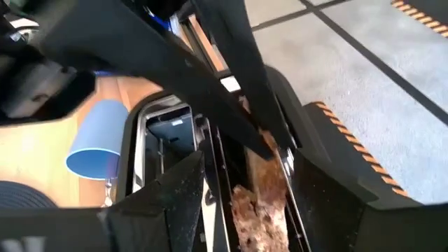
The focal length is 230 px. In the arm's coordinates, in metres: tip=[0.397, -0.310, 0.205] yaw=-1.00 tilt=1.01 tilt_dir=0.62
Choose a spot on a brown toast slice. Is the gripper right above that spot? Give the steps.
Brown toast slice: at (257, 192)
Going straight down, the gripper lands at: (245, 163)
Gap right in the picture ≈ 0.006 m
Gap up in the picture ≈ -0.011 m
Picture right, in the arm's axes = (cos(yaw), sin(yaw)) = (cos(-1.00), sin(-1.00)) = (0.540, -0.841)
Picture up, in the arm's axes = (-sin(yaw), cos(yaw)) = (0.841, 0.540)
Move = gap right × picture right + gap up × picture up = 0.006 × (0.540, -0.841) + (-0.011) × (0.841, 0.540) = (-0.006, -0.011) m
Goal = tip + move = (0.397, -0.310) + (-0.006, -0.011) = (0.391, -0.321) m
Length of the move = √((-0.006)² + (-0.011)²) = 0.013 m
Lined up (within 0.02 m)? 0.013 < 0.02, so yes
